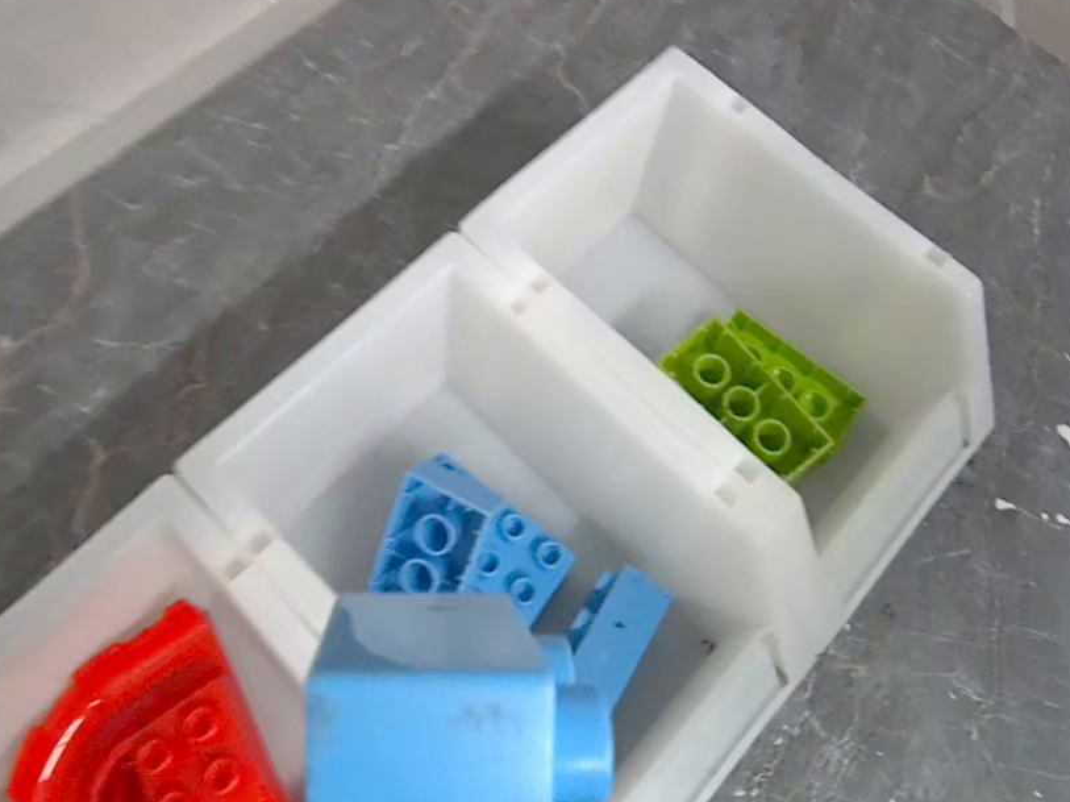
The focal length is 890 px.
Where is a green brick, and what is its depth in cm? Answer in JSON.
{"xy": [815, 395], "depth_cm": 36.3}
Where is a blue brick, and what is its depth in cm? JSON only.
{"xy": [621, 615], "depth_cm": 30.3}
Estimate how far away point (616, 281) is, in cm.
39.0
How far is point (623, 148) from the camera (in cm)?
34.4
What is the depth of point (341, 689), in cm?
6.8
